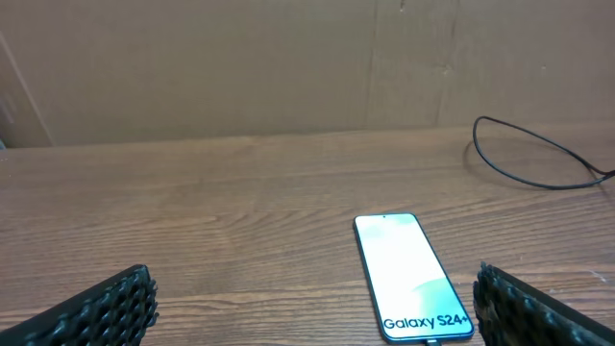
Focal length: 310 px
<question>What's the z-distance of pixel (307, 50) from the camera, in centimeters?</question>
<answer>About 55.3cm.</answer>
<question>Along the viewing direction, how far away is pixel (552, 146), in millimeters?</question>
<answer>About 548mm.</answer>
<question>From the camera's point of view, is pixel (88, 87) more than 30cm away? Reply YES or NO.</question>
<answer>YES.</answer>
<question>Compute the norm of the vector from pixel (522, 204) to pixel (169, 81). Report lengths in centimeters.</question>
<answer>About 59.8cm.</answer>
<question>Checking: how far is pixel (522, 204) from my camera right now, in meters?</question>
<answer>About 0.406m.</answer>
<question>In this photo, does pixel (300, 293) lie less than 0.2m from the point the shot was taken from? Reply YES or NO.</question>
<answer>NO.</answer>
